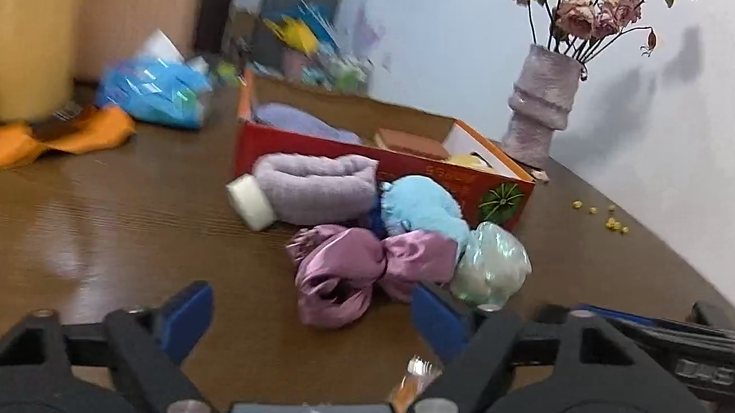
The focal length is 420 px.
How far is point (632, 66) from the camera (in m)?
0.726
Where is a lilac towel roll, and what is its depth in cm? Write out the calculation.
Location: (314, 184)
Endpoints: (260, 189), (376, 190)
Apparent span = √((376 - 260)² + (190 - 189)²) = 116 px
Actual span ≈ 9.4 cm
Depth = focal length × actual span / apparent span = 420 × 9.4 / 116 = 34.0 cm
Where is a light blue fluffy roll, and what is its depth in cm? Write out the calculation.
Location: (422, 211)
Endpoints: (379, 199), (466, 222)
Apparent span = √((466 - 379)² + (222 - 199)²) = 90 px
Actual span ≈ 7.4 cm
Depth = focal length × actual span / apparent span = 420 × 7.4 / 90 = 34.5 cm
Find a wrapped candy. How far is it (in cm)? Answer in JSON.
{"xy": [416, 378], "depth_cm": 22.0}
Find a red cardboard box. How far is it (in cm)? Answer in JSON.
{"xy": [463, 173], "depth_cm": 41.3}
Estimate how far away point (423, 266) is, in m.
0.288
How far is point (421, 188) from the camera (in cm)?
34.9
